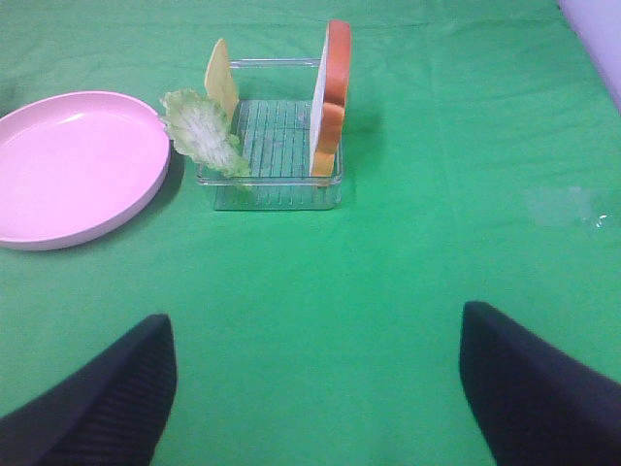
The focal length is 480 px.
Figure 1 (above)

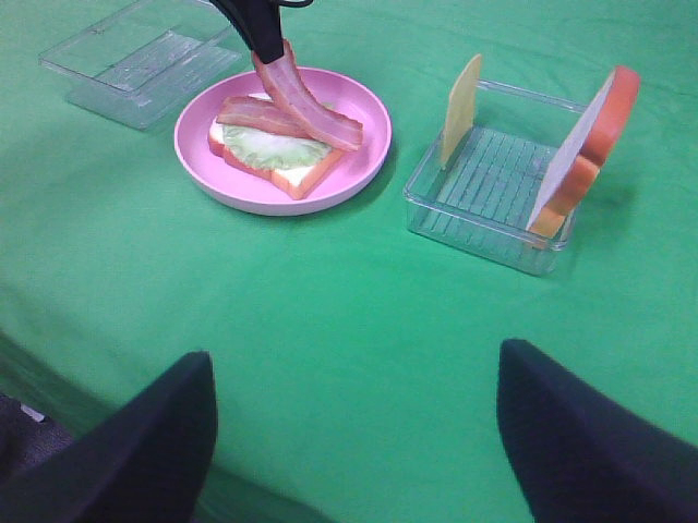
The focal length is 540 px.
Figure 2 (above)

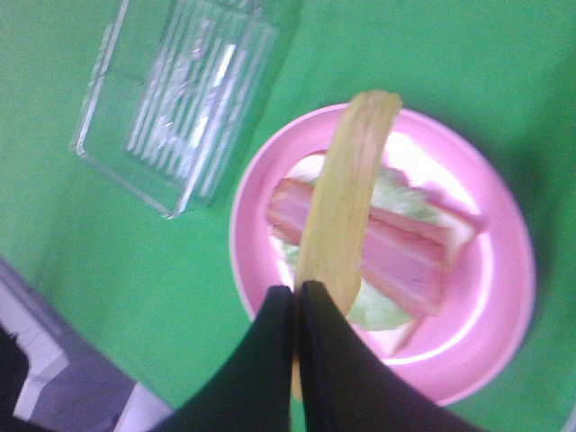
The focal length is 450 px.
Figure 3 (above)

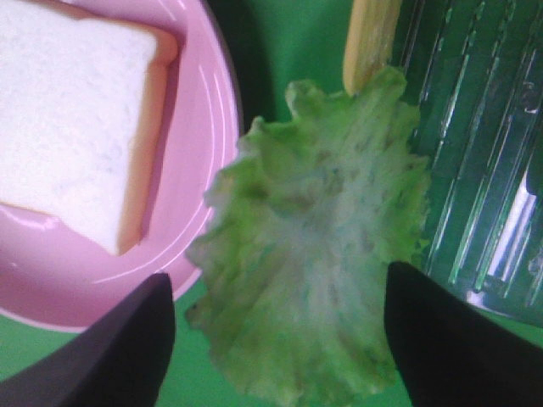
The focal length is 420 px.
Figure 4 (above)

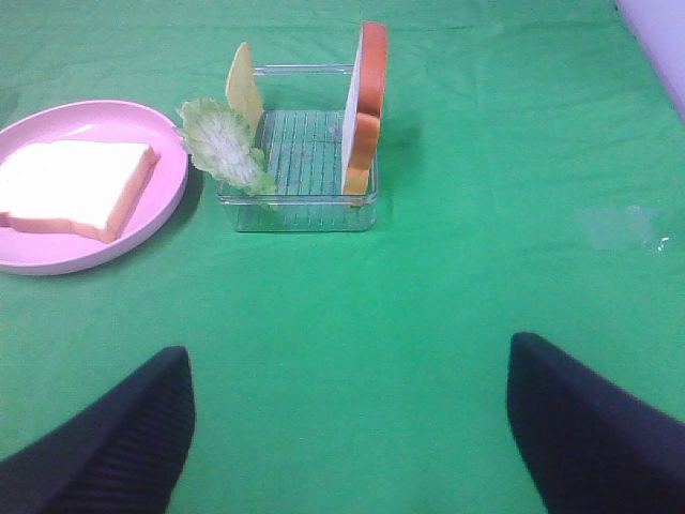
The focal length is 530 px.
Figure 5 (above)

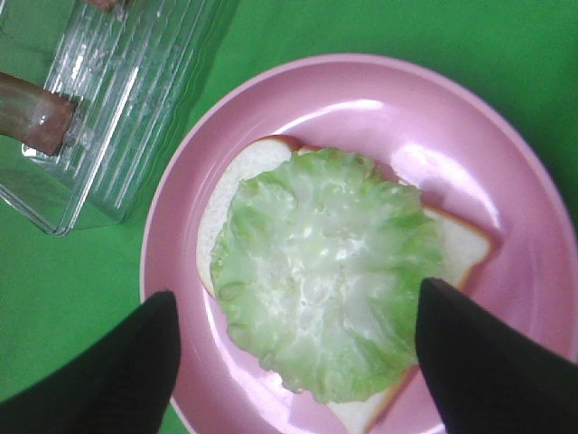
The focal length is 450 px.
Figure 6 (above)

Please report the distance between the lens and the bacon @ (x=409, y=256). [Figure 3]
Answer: Close to 291 millimeters.
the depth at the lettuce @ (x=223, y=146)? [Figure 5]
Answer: The depth is 447 millimeters.
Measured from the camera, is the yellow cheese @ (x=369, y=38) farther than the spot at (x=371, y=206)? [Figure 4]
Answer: No
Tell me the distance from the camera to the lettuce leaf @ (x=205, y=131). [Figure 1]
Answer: The lettuce leaf @ (x=205, y=131) sits about 452 millimeters away.
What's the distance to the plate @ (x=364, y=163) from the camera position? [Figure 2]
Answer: It's roughly 518 millimeters from the lens.
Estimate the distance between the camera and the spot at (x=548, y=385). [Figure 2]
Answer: About 96 millimeters from the camera.
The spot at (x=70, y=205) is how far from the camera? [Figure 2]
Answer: Around 488 millimeters.
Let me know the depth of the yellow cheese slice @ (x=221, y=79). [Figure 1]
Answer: The depth is 515 millimeters.
